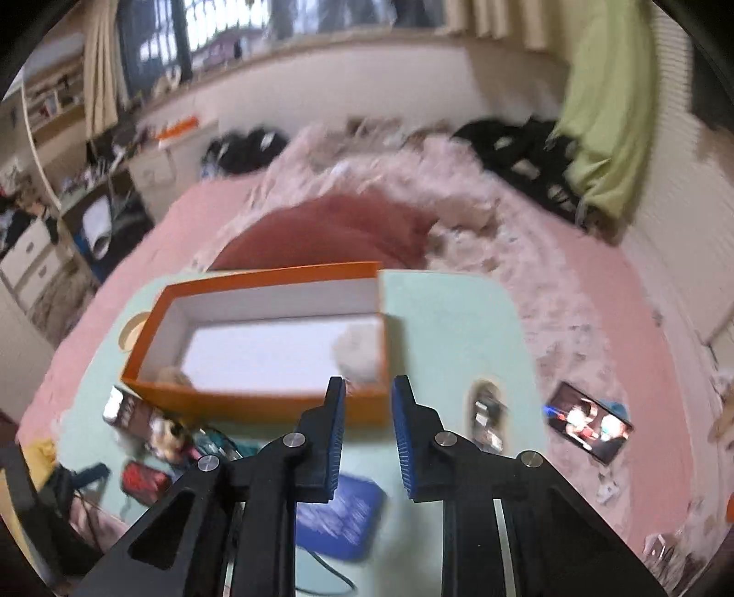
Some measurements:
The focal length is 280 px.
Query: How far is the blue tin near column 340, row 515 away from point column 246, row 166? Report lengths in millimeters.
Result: approx 1369 millimeters
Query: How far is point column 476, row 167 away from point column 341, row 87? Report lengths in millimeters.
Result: approx 727 millimeters
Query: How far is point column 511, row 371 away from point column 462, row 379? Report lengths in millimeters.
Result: approx 51 millimeters
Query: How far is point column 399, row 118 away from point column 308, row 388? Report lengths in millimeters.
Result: approx 1234 millimeters
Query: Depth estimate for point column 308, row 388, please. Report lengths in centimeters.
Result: The camera is 24.5 centimeters from point column 308, row 388.
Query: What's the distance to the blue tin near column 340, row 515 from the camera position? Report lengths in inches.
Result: Maybe 6.1 inches.
